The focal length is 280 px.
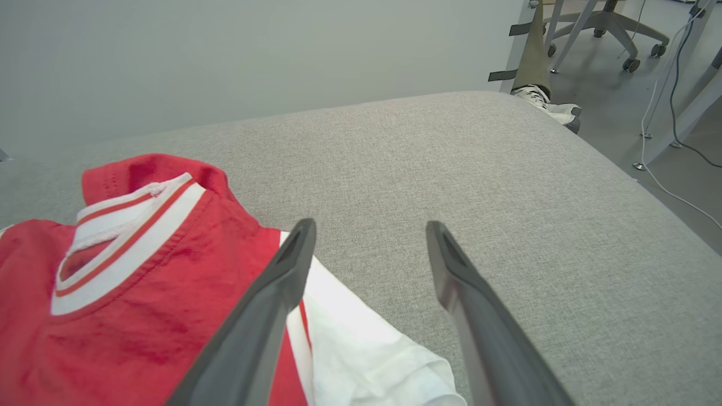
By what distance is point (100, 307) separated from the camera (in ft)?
0.442

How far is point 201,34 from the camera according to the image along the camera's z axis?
48.7cm

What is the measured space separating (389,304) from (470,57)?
23.11 inches

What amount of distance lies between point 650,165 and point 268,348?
1363 mm

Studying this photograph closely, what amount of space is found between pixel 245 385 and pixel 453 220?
0.195 meters

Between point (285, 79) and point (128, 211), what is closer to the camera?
point (128, 211)

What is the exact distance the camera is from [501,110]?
1.188 feet

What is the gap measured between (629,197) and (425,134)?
0.648ft

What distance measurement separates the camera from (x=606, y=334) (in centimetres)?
15.9

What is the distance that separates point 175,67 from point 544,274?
66.0 centimetres

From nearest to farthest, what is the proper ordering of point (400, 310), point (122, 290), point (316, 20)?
1. point (122, 290)
2. point (400, 310)
3. point (316, 20)

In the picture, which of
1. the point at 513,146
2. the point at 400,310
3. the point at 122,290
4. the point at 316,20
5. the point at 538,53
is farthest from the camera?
the point at 538,53

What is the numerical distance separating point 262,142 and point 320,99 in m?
0.317

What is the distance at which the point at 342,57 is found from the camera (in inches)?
21.50

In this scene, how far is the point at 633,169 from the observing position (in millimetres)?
912

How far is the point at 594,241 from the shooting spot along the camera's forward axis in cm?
20.5

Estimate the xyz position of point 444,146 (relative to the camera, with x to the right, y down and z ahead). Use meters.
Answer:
(0.091, -0.059, 0.297)

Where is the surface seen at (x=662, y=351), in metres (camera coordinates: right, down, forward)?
(0.177, 0.088, 0.150)

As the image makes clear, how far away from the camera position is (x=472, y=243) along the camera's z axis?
0.678 feet

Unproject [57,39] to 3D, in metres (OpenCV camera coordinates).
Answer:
(-0.540, -0.288, 0.457)

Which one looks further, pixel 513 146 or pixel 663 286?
pixel 513 146

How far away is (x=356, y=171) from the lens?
27.1cm

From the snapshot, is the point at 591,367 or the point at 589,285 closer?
the point at 591,367
